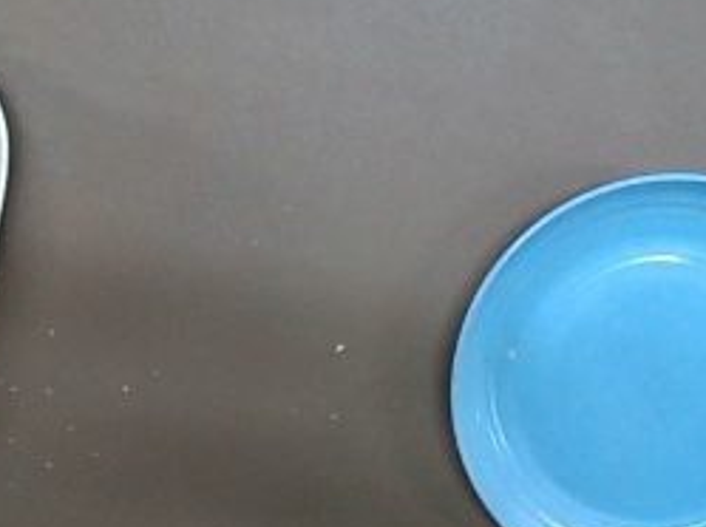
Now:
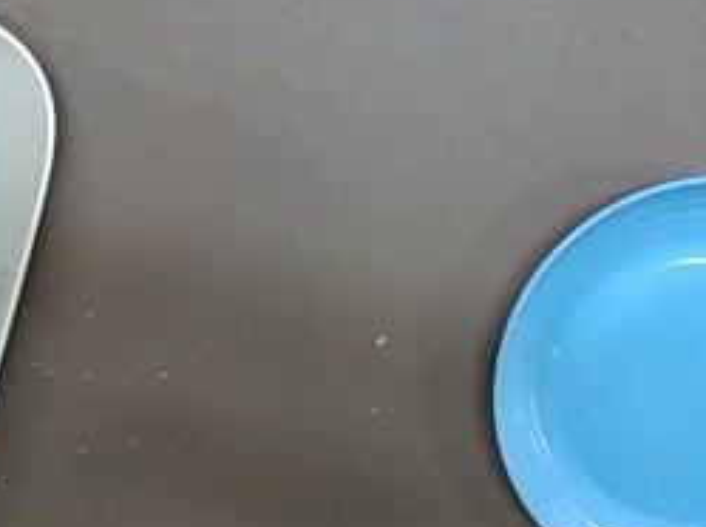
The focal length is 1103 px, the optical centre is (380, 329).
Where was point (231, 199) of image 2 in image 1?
[186, 212]
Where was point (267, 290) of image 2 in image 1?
[225, 301]
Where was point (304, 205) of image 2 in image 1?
[259, 215]
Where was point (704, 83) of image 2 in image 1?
[651, 83]
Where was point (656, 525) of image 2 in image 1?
[620, 523]
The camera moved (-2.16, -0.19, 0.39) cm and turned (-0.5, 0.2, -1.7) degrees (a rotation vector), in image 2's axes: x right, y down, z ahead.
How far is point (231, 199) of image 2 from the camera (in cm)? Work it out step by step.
Same point in image 1: (186, 212)
Lens distortion: small
With the camera's turn undone = (186, 212) rotated by (0.5, -0.2, 1.7) degrees = (186, 196)
Shift in x = 186 − 231 = -45 px
Pixels from centre = 186 − 380 = -194 px
Depth = (focal length × move right − pixels from centre × move ahead) ÷ shift = (1103 × (-2.16) − (-194) × 0.39) ÷ (-45) = (-2382.48 − (-75.66)) ÷ (-45) = -2306.82 ÷ (-45) = 51.3 cm
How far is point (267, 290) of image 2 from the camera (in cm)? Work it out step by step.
Same point in image 1: (225, 301)
Lens distortion: small
With the camera's turn undone = (225, 301) rotated by (0.5, -0.2, 1.7) degrees = (222, 287)
Shift in x = 222 − 267 = -45 px
Pixels from centre = 222 − 380 = -158 px
Depth = (focal length × move right − pixels from centre × move ahead) ÷ shift = (1103 × (-2.16) − (-158) × 0.39) ÷ (-45) = (-2382.48 − (-61.62)) ÷ (-45) = -2320.86 ÷ (-45) = 51.6 cm
